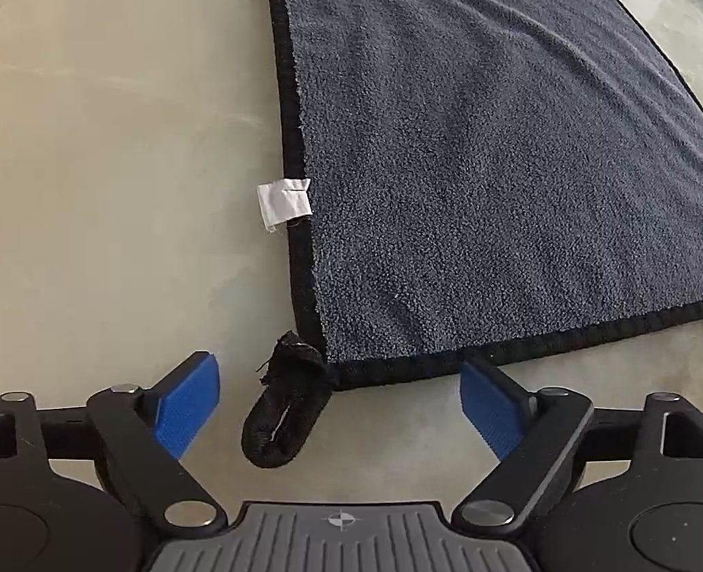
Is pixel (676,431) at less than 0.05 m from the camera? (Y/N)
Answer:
N.
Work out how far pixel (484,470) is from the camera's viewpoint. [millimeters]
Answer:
It's roughly 158 mm from the lens.
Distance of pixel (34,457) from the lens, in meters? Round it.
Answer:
It's roughly 0.07 m from the lens.
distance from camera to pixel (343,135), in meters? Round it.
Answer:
Its depth is about 0.21 m.
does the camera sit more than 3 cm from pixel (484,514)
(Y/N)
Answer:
Y.
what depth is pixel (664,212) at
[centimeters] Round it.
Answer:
Estimated at 22 cm.
